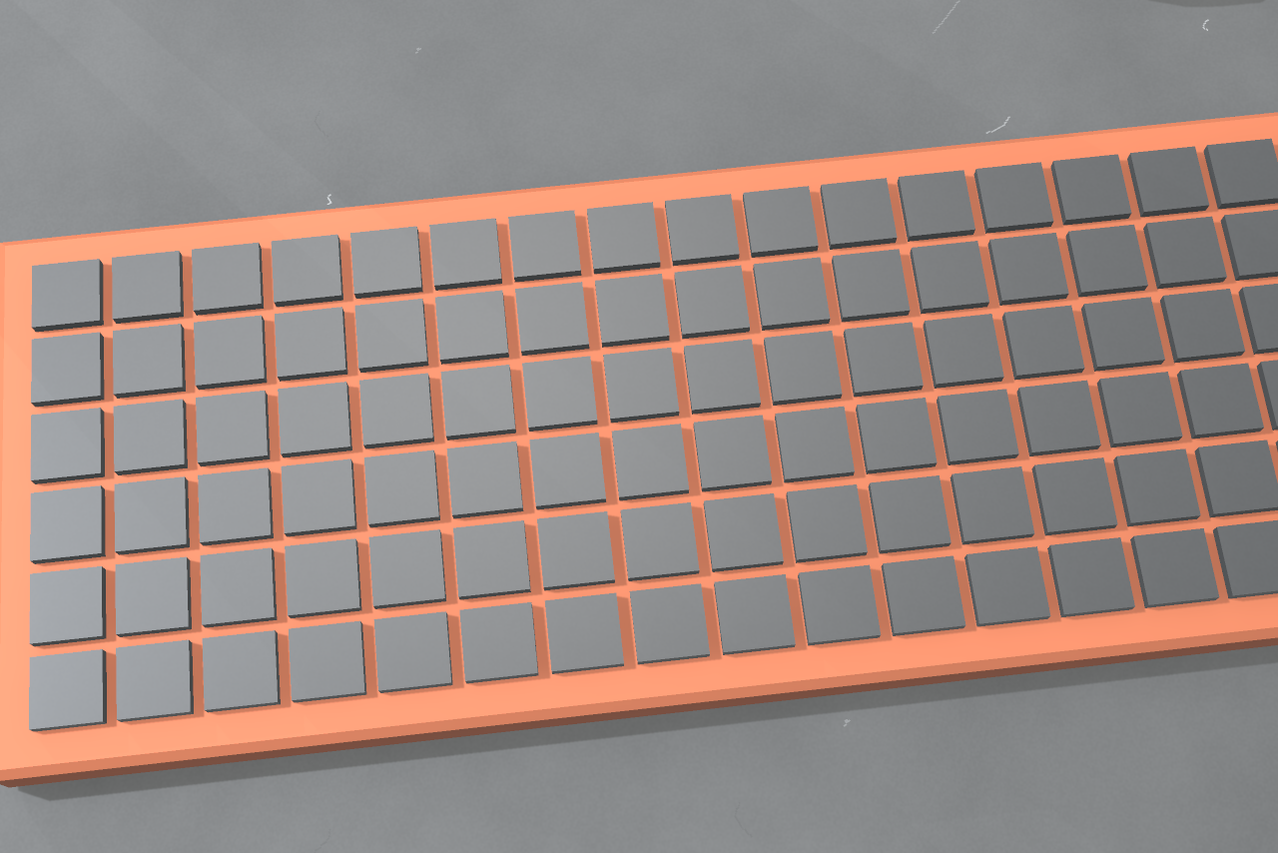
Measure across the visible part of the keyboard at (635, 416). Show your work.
Physical span ≈ 13.0 cm
Endpoints: (611, 180), (666, 713)
Apparent span = sqrt((666 - 611)^2 + (713 - 180)^2) = 536 px
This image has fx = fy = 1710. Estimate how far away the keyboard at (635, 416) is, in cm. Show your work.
Distance from the camera = focal length * physical span / apparent span = 1710 * 13.0 / 536 = 41.5 cm
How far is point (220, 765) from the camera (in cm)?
38.5
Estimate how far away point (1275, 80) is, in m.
0.44
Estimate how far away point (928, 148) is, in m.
0.42
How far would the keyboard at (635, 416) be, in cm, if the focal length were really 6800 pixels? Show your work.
Distance from the camera = focal length * physical span / apparent span = 6800 * 13.0 / 536 = 164.9 cm
